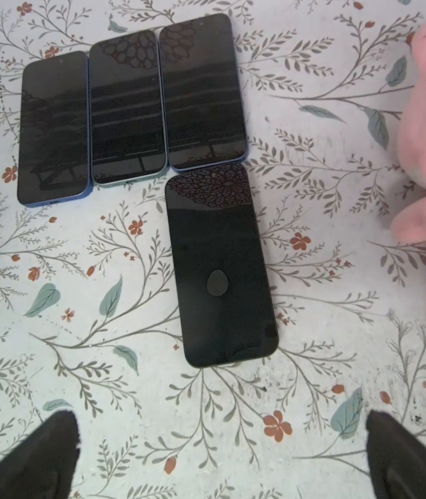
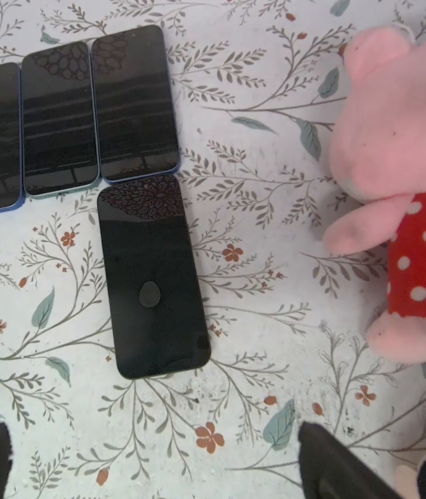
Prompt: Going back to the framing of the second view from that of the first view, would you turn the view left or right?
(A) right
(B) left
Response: A

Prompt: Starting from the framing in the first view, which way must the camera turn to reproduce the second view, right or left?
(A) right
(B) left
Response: A

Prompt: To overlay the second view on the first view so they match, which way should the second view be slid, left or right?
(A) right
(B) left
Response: A

